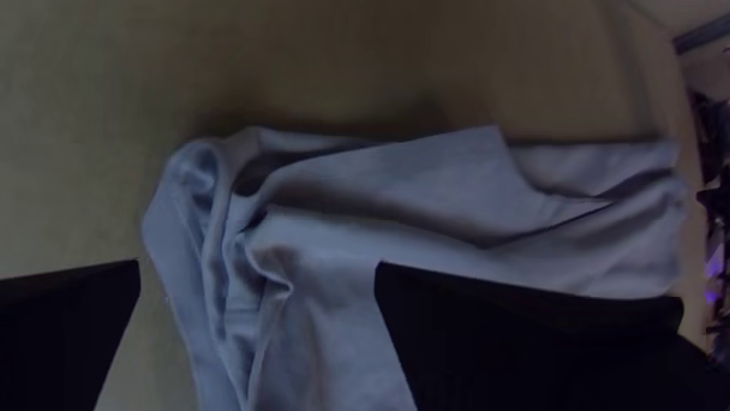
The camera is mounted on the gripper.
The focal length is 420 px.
For the spot at pixel (418, 250) versus the spot at pixel (187, 82), the deeper object is the spot at pixel (418, 250).
From the camera's viewpoint, the closer of the spot at pixel (479, 231) and the spot at pixel (261, 129) is the spot at pixel (261, 129).
Checking the spot at pixel (345, 150) against the spot at pixel (257, 261), the one with less depth is the spot at pixel (257, 261).
From where the picture was taken, the spot at pixel (389, 158) is about 21 cm away.
